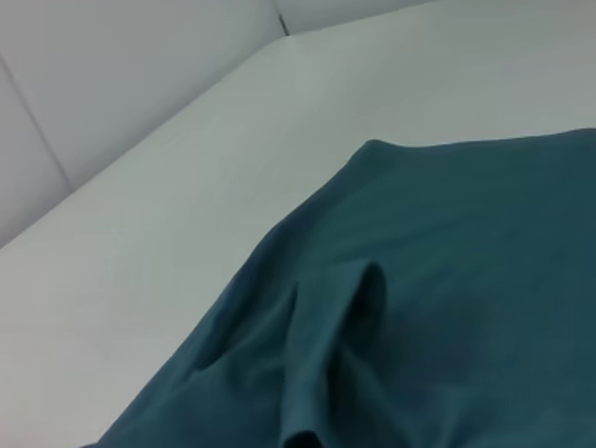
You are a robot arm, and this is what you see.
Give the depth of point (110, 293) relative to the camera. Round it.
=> It's about 68 centimeters away.
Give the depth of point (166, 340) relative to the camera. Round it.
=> It's about 58 centimeters away.
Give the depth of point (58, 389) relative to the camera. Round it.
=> It's about 58 centimeters away.
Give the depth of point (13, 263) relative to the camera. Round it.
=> It's about 83 centimeters away.
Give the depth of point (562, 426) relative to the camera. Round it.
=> It's about 37 centimeters away.
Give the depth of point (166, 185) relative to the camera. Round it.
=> It's about 85 centimeters away.
